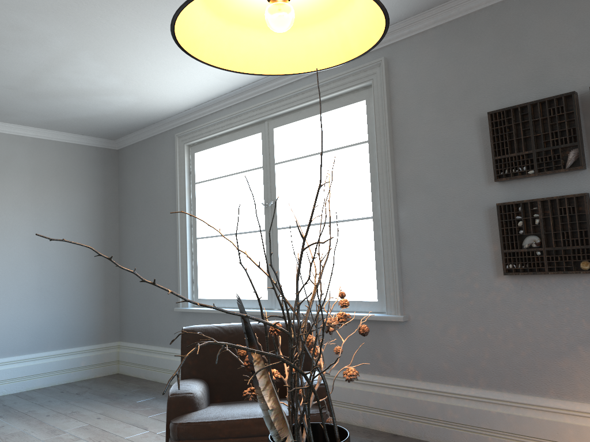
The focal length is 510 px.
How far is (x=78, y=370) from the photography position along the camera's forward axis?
5589mm

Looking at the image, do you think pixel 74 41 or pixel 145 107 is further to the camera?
pixel 145 107

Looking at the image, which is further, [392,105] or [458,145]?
[392,105]

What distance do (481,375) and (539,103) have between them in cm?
160

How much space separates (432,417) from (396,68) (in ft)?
7.59

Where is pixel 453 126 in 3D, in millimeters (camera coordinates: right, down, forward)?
(1002, -577, 3225)

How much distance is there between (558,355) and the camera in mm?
2754

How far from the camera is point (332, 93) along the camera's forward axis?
12.8 feet

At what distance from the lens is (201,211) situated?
530 cm

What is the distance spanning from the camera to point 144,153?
228 inches

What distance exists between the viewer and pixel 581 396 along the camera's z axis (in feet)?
8.76

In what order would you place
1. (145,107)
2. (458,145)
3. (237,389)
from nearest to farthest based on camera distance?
(237,389)
(458,145)
(145,107)

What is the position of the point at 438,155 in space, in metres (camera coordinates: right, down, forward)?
(0.92, -0.40, 3.29)

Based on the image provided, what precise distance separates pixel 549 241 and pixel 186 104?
136 inches

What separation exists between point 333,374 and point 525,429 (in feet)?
4.53

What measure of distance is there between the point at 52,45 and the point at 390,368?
127 inches

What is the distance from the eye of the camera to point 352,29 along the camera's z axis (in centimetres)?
131

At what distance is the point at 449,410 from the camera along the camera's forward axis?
3.12 meters

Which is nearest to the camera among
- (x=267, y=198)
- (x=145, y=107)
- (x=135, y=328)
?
(x=267, y=198)

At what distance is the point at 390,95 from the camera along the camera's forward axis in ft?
11.7

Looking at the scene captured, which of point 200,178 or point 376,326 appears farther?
point 200,178

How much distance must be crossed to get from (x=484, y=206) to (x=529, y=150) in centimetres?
41

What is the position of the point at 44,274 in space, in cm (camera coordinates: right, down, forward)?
(-268, 61, 546)
